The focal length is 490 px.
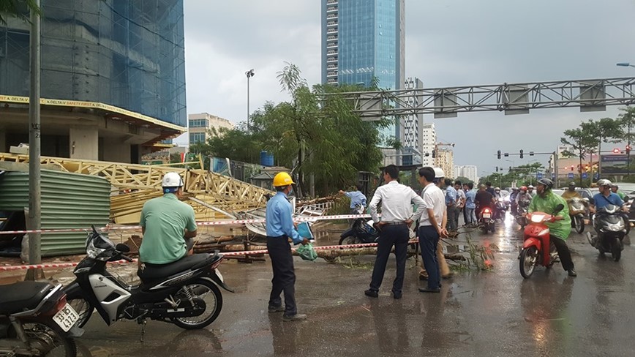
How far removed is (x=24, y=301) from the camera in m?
3.88

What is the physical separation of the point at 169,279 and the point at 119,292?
1.64ft

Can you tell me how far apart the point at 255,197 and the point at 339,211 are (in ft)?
14.2

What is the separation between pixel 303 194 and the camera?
25.4 metres

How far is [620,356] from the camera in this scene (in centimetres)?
446

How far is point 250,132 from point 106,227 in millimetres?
45376

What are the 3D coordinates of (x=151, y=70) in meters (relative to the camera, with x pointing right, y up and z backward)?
(-9.74, 6.31, -28.41)

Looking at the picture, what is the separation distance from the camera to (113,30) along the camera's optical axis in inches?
1009

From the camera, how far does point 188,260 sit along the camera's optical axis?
5109 mm

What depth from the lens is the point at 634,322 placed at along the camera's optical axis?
555 centimetres

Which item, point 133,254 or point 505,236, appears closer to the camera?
point 133,254

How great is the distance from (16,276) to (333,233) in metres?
10.1

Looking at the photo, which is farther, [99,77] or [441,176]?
[99,77]

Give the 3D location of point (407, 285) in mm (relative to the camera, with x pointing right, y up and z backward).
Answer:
(1412, -1675, -7586)

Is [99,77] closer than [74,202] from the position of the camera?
No

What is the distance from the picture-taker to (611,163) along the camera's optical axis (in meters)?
76.3

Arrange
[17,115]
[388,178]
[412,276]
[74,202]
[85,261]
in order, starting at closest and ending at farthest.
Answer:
[85,261]
[388,178]
[412,276]
[74,202]
[17,115]

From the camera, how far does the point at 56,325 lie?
13.2 feet

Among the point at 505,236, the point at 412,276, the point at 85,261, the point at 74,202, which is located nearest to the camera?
the point at 85,261

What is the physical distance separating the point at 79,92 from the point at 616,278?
23.5 metres

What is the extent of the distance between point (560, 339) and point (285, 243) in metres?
3.08

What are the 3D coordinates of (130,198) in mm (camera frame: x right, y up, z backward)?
(-5502, -592, -14289)

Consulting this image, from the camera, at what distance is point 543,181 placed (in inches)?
331
